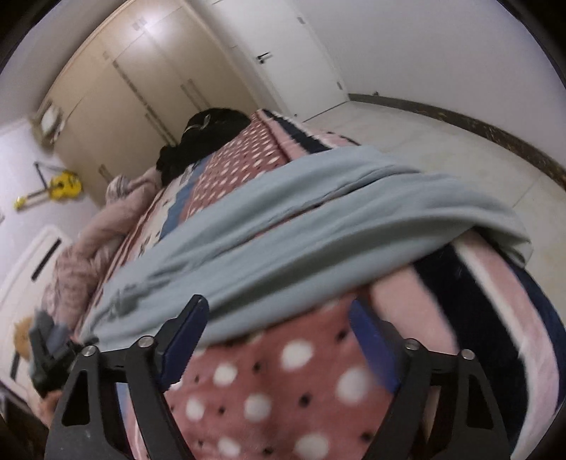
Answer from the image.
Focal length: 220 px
In camera coordinates, point (137, 143) has a depth of 1.7 meters.
The actual distance between point (155, 323) and point (280, 178) is close to 0.2 meters.
The depth of point (155, 323) is 0.2 meters.
The real-world distance between point (378, 64) and point (241, 73) is approximately 1.2 meters.
The difference in camera distance, point (378, 64) minus point (280, 178), is 1.0 meters.
